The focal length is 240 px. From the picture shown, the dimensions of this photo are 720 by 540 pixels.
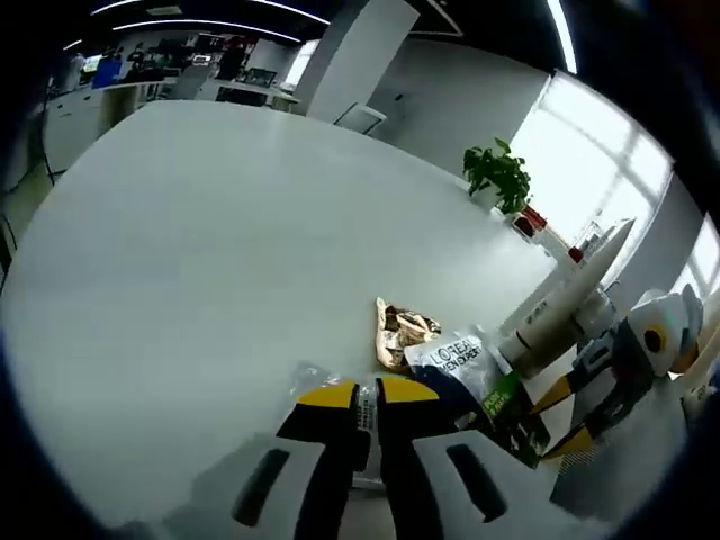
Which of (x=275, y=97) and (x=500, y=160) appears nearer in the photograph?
(x=500, y=160)

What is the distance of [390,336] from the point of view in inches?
6.34

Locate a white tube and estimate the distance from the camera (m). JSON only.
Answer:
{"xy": [568, 299], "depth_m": 0.140}

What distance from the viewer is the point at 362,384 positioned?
5.00 inches

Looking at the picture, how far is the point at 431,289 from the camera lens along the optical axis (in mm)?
238

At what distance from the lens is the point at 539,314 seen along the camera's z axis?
6.45 inches

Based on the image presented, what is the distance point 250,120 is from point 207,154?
32.9 centimetres

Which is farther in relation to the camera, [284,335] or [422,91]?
[422,91]

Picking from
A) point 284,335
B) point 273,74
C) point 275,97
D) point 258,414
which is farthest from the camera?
point 273,74

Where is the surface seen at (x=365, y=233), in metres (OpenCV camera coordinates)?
(0.000, -0.040, 0.263)

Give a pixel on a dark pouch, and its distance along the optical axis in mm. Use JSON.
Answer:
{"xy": [468, 371], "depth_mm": 163}

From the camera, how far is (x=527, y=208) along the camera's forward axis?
4.632 ft

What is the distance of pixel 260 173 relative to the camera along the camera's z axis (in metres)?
0.267

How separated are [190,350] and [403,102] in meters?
3.553

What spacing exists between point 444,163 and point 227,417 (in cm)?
294.8

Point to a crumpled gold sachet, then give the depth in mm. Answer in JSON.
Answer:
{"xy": [399, 334], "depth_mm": 165}

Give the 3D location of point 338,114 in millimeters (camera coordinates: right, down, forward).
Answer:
(-328, -1876, 2426)

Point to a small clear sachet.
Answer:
(363, 414)

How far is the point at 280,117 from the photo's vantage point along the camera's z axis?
0.649 meters

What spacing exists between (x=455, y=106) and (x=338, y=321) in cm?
312.1

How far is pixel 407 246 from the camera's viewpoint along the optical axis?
286 mm

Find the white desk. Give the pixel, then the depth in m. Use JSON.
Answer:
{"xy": [203, 248], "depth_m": 0.145}
